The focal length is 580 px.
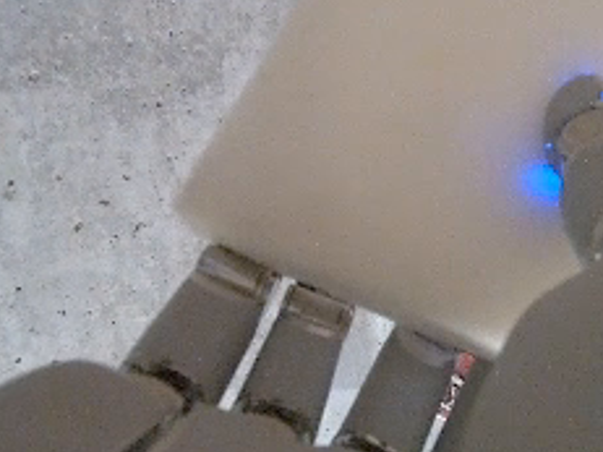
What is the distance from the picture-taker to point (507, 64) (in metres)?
0.138

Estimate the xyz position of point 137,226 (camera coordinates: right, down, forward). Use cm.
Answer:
(-14.7, 0.4, 58.9)

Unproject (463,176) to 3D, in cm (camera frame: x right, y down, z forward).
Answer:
(3.9, -1.1, 13.5)

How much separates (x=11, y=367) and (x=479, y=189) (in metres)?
0.506

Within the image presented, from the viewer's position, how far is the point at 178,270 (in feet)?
2.089

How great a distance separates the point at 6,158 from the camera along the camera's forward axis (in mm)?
496

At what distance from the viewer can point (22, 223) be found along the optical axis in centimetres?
51.5

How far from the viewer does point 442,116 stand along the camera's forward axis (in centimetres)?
13.9

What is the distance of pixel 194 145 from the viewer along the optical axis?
61.2cm

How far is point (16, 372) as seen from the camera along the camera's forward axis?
54.0 centimetres

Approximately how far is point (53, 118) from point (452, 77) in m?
0.436

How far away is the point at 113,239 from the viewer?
1.885 feet

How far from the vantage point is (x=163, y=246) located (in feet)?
2.016

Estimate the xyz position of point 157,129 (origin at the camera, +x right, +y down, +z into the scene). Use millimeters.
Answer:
(-123, -77, 579)
